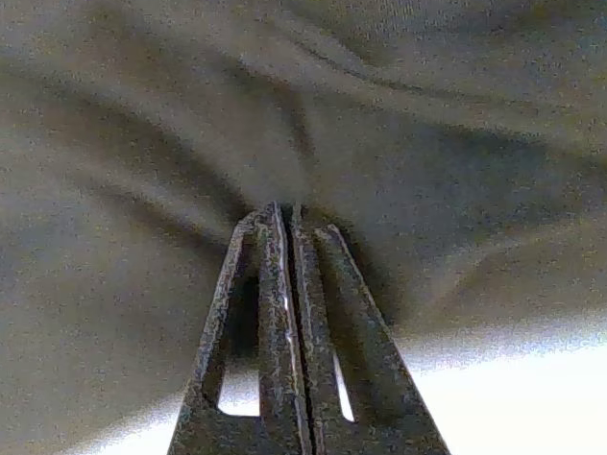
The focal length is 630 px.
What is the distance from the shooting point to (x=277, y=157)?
5.09 inches

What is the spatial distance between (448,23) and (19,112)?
0.287 feet

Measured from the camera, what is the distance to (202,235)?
0.133 metres

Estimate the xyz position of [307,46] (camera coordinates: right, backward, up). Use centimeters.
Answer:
(0.0, -12.4, 3.5)

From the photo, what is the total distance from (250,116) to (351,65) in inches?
0.87

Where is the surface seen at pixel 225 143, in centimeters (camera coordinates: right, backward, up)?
(-1.6, -12.9, 1.7)

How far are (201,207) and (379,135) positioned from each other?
4.0 cm

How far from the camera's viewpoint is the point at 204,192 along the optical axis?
0.428 feet

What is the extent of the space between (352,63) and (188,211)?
0.045 metres

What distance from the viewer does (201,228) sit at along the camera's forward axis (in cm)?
13.2

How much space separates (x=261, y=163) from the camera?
0.424 ft

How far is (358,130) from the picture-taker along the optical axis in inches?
5.07

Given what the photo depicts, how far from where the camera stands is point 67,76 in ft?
0.402

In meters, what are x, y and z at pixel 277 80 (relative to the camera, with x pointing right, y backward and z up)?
(-0.006, -0.125, 0.029)

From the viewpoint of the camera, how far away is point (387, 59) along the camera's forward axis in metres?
0.125

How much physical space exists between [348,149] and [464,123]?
24mm

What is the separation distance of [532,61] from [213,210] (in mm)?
69

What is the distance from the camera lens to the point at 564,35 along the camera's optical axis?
5.00 inches
